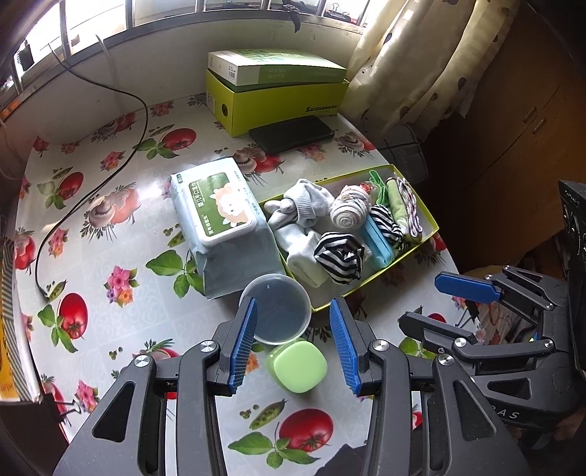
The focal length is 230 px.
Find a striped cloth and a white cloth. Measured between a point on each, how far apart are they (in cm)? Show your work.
Striped cloth: at (338, 252), depth: about 24.8 cm
White cloth: at (297, 242), depth: about 25.5 cm
Gap across the image: about 4.7 cm
Depth gap = 25.5 - 24.8 = 0.7 cm
Total distance = sqrt(gap across the image^2 + depth gap^2) = sqrt(4.7^2 + 0.7^2) = 4.8 cm
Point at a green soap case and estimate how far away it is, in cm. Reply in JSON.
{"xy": [297, 365], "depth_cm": 19.1}
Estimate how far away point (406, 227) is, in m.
0.31
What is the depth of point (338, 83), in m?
0.38
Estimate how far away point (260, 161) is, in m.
0.36
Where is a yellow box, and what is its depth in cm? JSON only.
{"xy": [245, 111], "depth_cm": 33.6}
